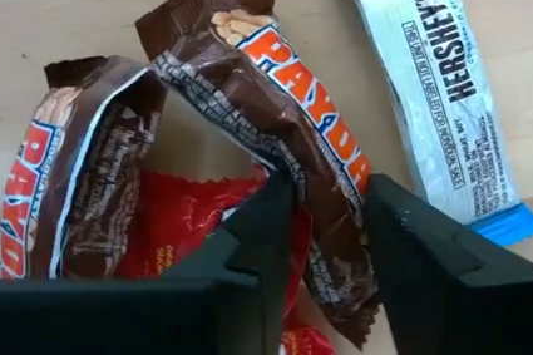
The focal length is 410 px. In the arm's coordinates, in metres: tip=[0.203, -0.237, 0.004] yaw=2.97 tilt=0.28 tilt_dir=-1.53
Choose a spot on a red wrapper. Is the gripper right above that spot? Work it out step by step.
Red wrapper: pixel (182, 232)
Where the gripper would land: (337, 195)
Gap right in the image ≈ -0.041 m
Gap up in the image ≈ -0.009 m
Image right, in the arm's axes = (cos(yaw), sin(yaw)) = (cos(2.97), sin(2.97)) = (-0.985, 0.171)
Image up, in the arm's axes = (-sin(yaw), cos(yaw)) = (-0.171, -0.985)
Move = gap right × image right + gap up × image up = -0.041 × (-0.985, 0.171) + (-0.009) × (-0.171, -0.985) = (0.042, 0.002) m
New position = tip + move = (0.203, -0.237) + (0.042, 0.002) = (0.245, -0.235) m
Length of the move = √(0.042² + 0.002²) = 0.042 m
Lined up (within 0.02 m)? 0.042 ≥ 0.02, so no
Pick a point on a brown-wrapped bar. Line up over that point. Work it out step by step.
Brown-wrapped bar: pixel (275, 129)
Where the gripper would land: (337, 195)
Gap right in the image ≈ -0.015 m
Gap up in the image ≈ 0.020 m
Image right, in the arm's axes = (cos(yaw), sin(yaw)) = (cos(2.97), sin(2.97)) = (-0.985, 0.171)
Image up, in the arm's axes = (-sin(yaw), cos(yaw)) = (-0.171, -0.985)
Move = gap right × image right + gap up × image up = -0.015 × (-0.985, 0.171) + 0.020 × (-0.171, -0.985) = (0.011, -0.022) m
New position = tip + move = (0.203, -0.237) + (0.011, -0.022) = (0.214, -0.259) m
Length of the move = √(0.011² + (-0.022)²) = 0.025 m
Lined up to begin with (within 0.02 m)? 0.025 ≥ 0.02, so no
